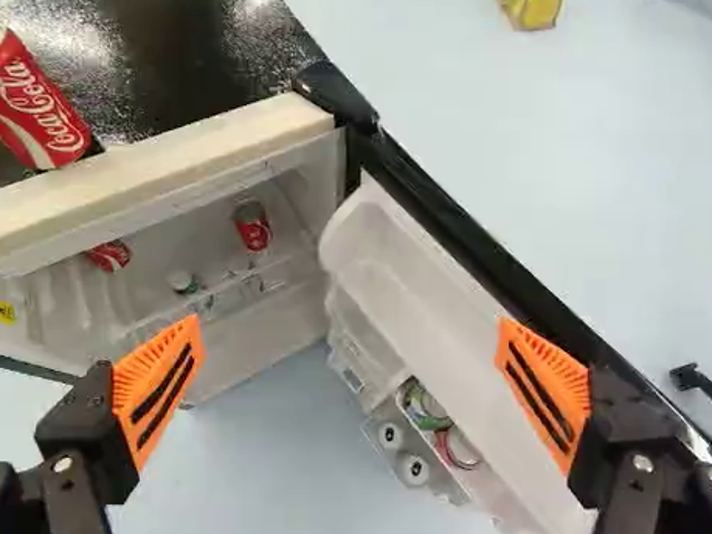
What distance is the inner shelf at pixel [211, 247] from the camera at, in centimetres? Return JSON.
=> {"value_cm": 74.1}
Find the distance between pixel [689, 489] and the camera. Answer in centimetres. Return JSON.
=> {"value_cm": 10.5}
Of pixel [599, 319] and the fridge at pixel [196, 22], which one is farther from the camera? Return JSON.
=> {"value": "pixel [599, 319]"}
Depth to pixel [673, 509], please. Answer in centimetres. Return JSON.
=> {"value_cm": 10.7}
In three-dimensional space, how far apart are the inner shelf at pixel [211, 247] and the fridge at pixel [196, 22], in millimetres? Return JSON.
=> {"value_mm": 426}
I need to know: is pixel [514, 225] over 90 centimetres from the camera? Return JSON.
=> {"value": true}
